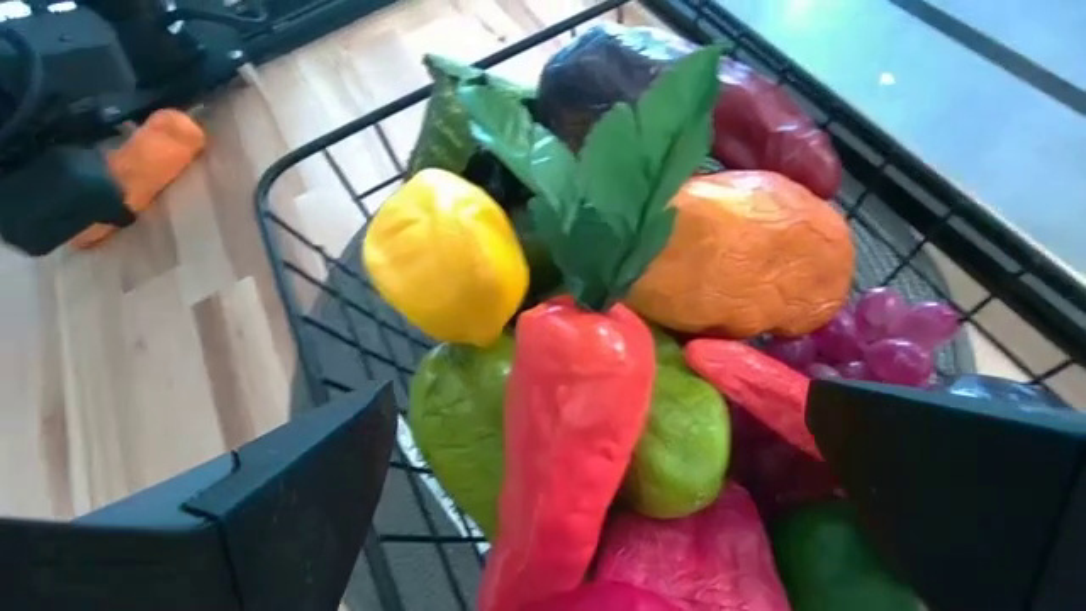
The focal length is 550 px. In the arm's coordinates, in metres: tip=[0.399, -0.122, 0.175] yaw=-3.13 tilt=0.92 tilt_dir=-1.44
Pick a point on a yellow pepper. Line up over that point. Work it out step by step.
Yellow pepper: at (443, 255)
Spot straight below the gripper: (617, 455)
Offset right in the picture ~ -0.050 m
Offset up in the picture ~ 0.064 m
Picture right, in the arm's axes = (cos(yaw), sin(yaw)) = (cos(-3.13), sin(-3.13)) = (-1.000, -0.012)
Picture up, in the arm's axes = (-sin(yaw), cos(yaw)) = (0.012, -1.000)
Move = offset right * picture right + offset up * picture up = -0.050 * (-1.000, -0.012) + 0.064 * (0.012, -1.000) = (0.051, -0.063) m
New position = tip + move = (0.399, -0.122) + (0.051, -0.063) = (0.450, -0.185) m
Length of the move = sqrt(0.051**2 + (-0.063)**2) = 0.081 m
Lined up before moving (within 0.02 m)? 0.081 >= 0.02, so no
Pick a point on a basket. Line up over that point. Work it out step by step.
Basket: at (929, 236)
Spot straight below the gripper: (617, 455)
Offset right in the picture ~ 0.175 m
Offset up in the picture ~ 0.151 m
Picture right, in the arm's axes = (cos(yaw), sin(yaw)) = (cos(-3.13), sin(-3.13)) = (-1.000, -0.012)
Picture up, in the arm's axes = (-sin(yaw), cos(yaw)) = (0.012, -1.000)
Move = offset right * picture right + offset up * picture up = 0.175 * (-1.000, -0.012) + 0.151 * (0.012, -1.000) = (-0.173, -0.153) m
New position = tip + move = (0.399, -0.122) + (-0.173, -0.153) = (0.226, -0.275) m
Length of the move = sqrt((-0.173)**2 + (-0.153)**2) = 0.231 m
Lined up before moving (within 0.02 m)? 0.231 >= 0.02, so no
